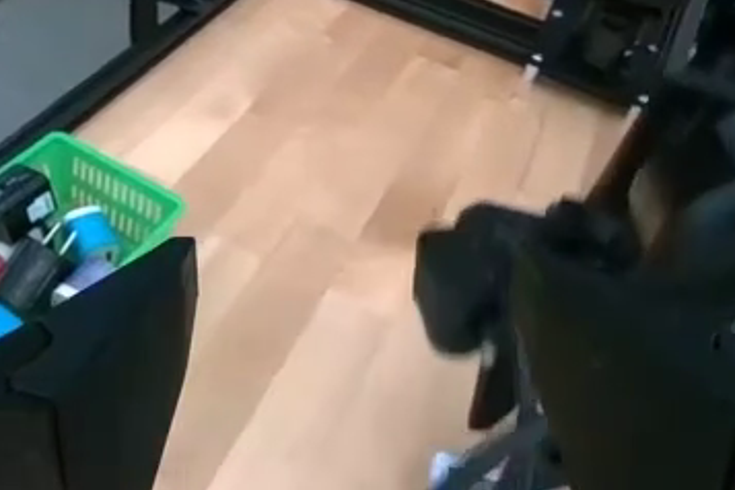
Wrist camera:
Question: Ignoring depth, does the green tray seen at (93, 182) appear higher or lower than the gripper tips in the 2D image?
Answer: In the 2D image, the green tray seen at (93, 182) appears higher than the gripper tips.

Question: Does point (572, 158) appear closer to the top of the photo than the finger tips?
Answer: Yes.

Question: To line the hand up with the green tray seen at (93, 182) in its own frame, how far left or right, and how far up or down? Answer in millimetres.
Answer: You'd move 145 millimeters to the left and 119 millimeters down.

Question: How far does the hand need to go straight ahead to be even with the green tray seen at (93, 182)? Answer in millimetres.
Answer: The green tray: 322 millimeters.

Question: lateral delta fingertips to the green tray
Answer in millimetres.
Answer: That's 145 millimeters to the left.

